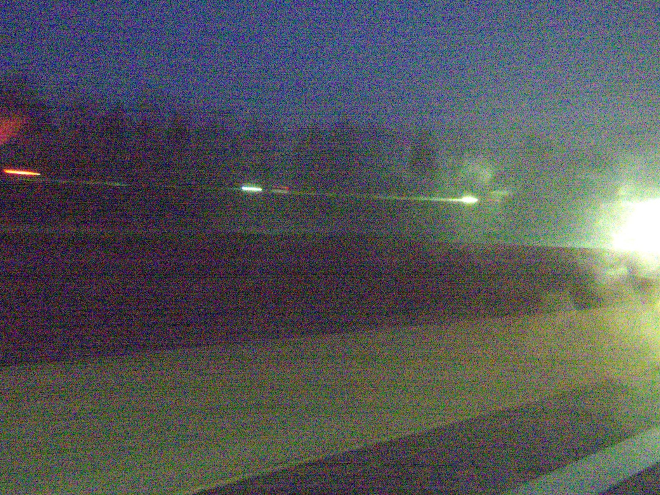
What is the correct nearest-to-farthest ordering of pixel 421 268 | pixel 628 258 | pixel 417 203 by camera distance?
pixel 421 268 → pixel 628 258 → pixel 417 203

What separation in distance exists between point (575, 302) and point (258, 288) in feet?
13.4

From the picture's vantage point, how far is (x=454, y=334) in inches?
156

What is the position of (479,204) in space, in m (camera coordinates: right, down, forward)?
(20.07, -5.49, 55.04)

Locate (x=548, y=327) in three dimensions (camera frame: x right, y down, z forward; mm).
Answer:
(2557, 903, 4814)

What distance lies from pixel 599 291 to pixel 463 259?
6.66 feet

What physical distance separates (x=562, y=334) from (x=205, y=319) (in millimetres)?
4256

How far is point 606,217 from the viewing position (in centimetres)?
6262

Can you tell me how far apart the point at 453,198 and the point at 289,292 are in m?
55.9

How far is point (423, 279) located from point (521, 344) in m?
1.24

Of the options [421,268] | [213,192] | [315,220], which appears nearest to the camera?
[421,268]

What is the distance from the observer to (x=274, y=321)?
333 cm

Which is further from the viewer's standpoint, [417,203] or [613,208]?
[613,208]

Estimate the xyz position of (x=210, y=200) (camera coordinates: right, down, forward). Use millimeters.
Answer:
(-11149, -4225, 37599)

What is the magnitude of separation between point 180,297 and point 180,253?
2.37ft

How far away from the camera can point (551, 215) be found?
56.5m

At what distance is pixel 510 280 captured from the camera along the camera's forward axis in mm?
5669

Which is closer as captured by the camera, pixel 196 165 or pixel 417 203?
pixel 196 165

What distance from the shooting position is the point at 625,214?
210ft

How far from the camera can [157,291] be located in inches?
128

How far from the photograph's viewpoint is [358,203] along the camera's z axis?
50989mm

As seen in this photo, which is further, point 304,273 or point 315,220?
point 315,220

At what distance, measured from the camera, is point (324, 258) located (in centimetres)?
472
